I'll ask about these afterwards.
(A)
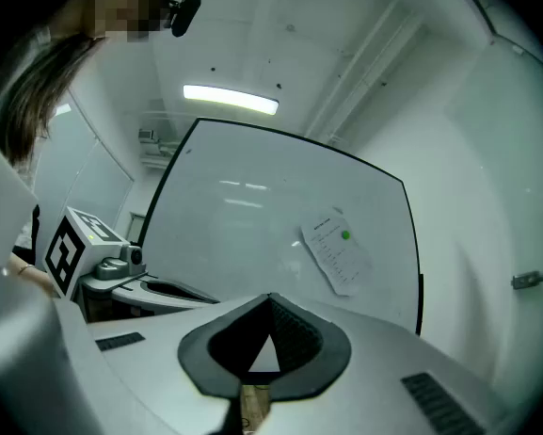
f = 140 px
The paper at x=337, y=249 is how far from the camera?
45.3 cm
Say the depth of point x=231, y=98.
137.8 cm
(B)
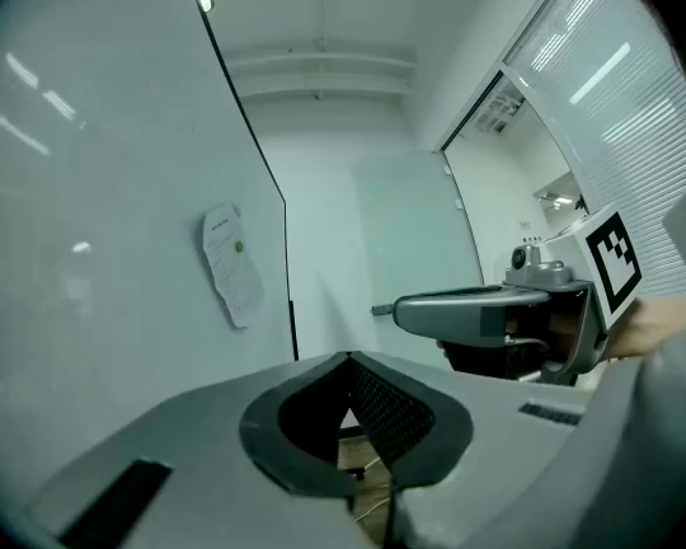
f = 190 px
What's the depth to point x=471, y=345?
10.5 cm
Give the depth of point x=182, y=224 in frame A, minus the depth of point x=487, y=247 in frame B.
-137.6 cm
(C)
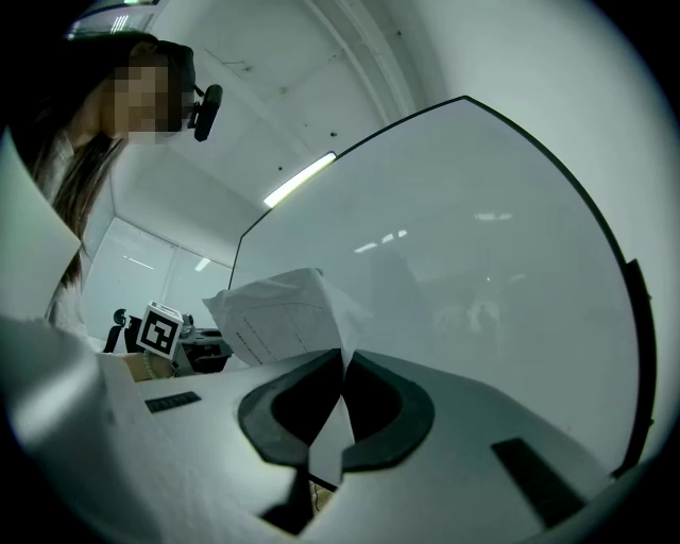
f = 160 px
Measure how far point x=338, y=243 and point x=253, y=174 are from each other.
299.5 cm
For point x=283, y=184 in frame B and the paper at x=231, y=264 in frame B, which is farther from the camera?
Point x=283, y=184 in frame B
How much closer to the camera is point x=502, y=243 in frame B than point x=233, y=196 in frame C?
83.3 cm
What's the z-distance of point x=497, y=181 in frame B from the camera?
192.5 cm
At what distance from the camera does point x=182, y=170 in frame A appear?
43.5 cm
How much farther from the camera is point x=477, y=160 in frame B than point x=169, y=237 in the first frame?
159.2 cm
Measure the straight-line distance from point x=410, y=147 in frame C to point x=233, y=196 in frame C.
345.1 cm
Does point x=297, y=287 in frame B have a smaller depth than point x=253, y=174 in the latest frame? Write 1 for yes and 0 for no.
1
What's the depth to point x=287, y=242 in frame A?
42.7 cm
